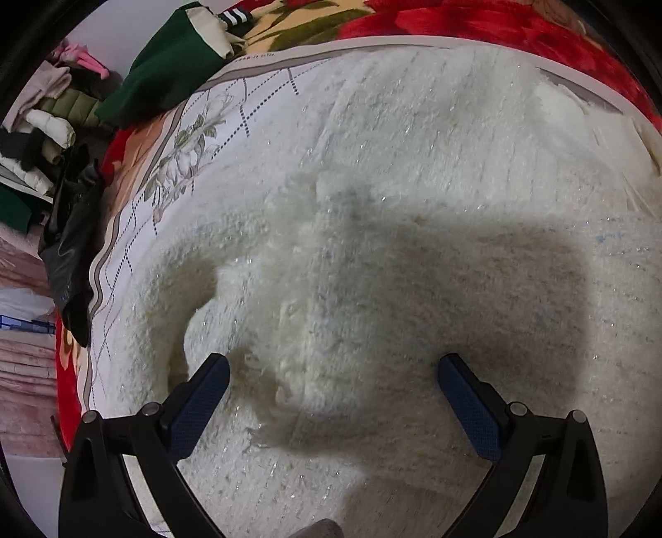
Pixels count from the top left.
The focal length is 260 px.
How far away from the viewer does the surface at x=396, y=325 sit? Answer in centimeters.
Roughly 9.8 centimetres.
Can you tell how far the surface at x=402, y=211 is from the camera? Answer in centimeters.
Roughly 10.7 centimetres.
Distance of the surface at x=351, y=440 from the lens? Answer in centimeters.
Roughly 9.1 centimetres.
